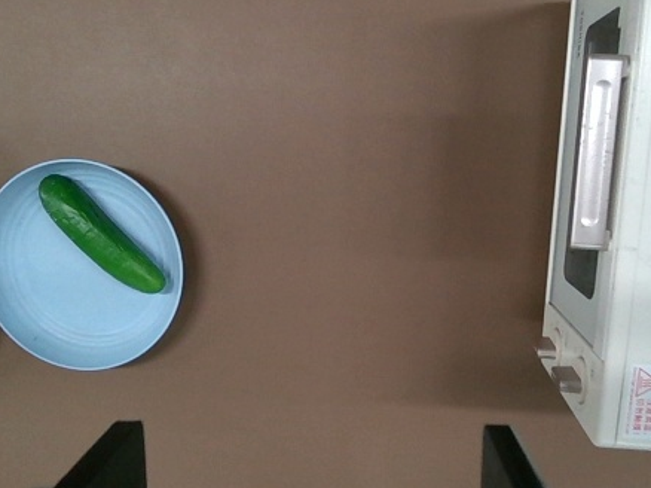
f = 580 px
Would the jaws have to travel up or down in the wrist-cam image to be aimed directly at the handle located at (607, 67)? -> Up
Need the left-right offset of the handle wrt the fingertips. -> 174 mm to the right
Along the gripper's pointing direction, how far is the fingertip plane from the handle? -> Approx. 248 mm
